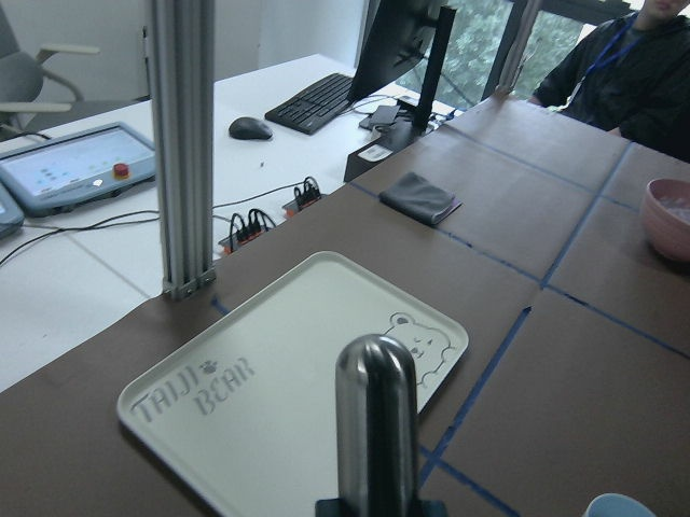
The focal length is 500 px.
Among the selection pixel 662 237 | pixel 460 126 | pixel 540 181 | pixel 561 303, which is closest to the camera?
pixel 561 303

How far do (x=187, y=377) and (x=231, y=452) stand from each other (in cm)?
11.0

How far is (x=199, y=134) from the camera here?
554mm

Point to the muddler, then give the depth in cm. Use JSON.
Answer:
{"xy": [376, 432], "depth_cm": 14.2}

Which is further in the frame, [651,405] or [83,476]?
[651,405]

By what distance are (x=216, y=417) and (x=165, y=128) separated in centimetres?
31.2

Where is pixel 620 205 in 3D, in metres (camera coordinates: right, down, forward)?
(0.592, -0.121, 1.079)

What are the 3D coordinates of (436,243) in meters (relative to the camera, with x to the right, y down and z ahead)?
(0.156, -0.030, 0.865)

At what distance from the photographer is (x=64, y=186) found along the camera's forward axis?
37.81 inches

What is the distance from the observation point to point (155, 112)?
514 mm

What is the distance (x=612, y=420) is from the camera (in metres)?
0.622

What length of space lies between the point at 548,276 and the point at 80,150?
3.179 feet

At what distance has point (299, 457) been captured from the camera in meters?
0.522

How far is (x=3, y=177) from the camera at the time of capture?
954 millimetres

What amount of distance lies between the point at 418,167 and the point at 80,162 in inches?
27.76

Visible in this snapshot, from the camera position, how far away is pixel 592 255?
0.909 metres

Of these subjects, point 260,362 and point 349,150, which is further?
point 349,150

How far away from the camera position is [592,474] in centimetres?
56.0
